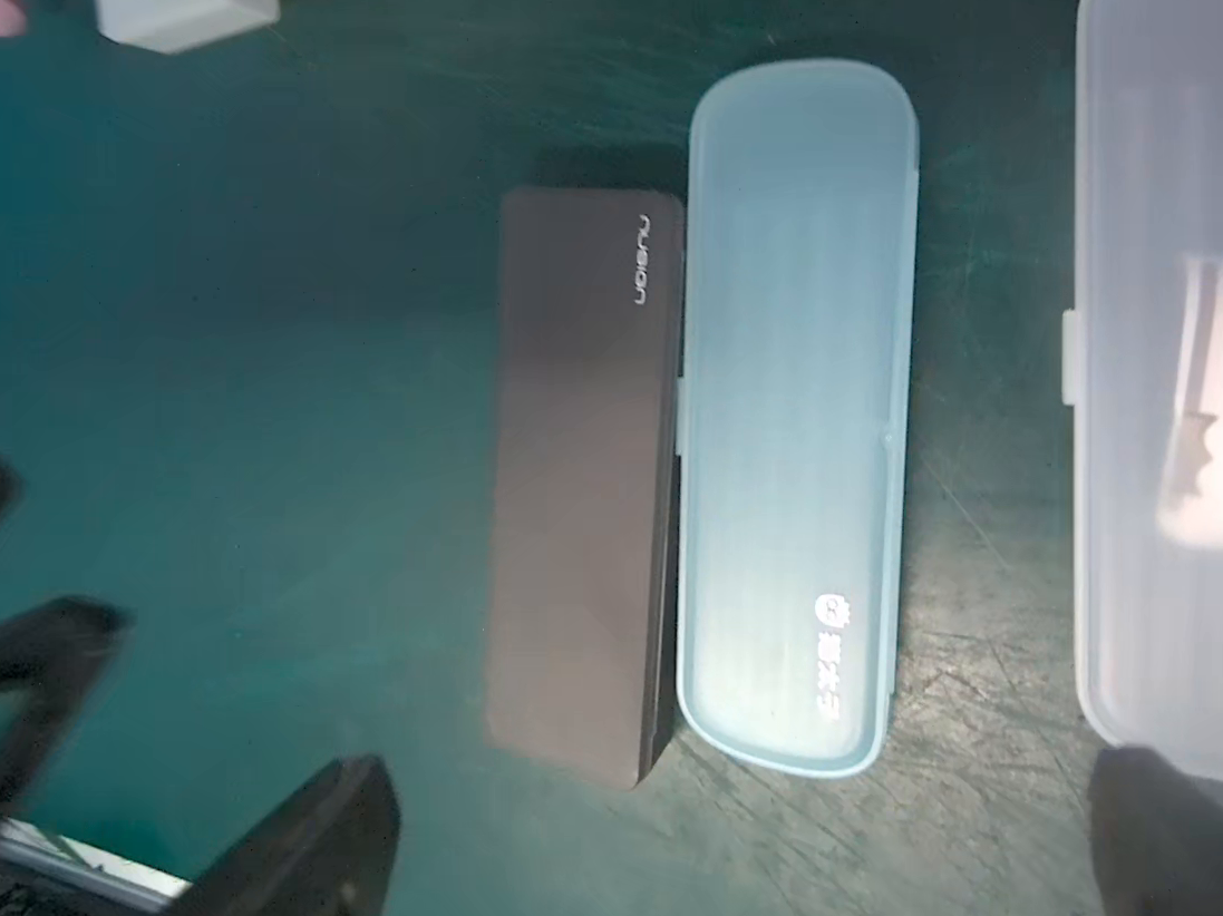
### Before the grasp: does the teal case at pixel <804, 137> fit within a 200 mm grip aperture? (Y/N)
Y

